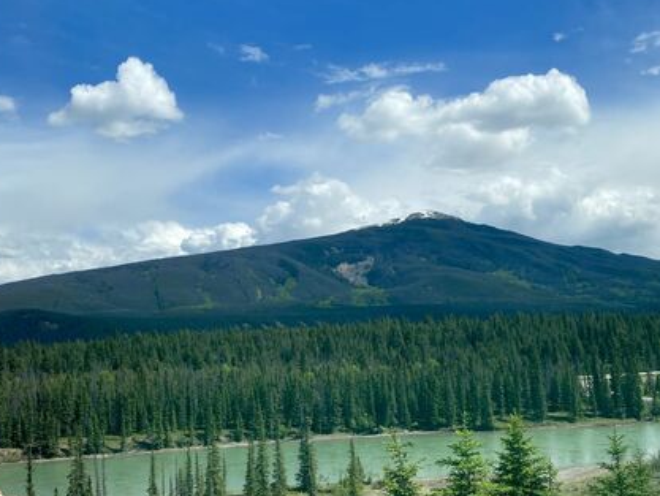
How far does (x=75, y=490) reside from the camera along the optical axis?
74510 millimetres

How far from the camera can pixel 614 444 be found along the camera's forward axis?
145ft

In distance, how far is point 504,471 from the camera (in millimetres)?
43254

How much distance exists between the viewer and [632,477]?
1560 inches

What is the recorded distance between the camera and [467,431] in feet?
122
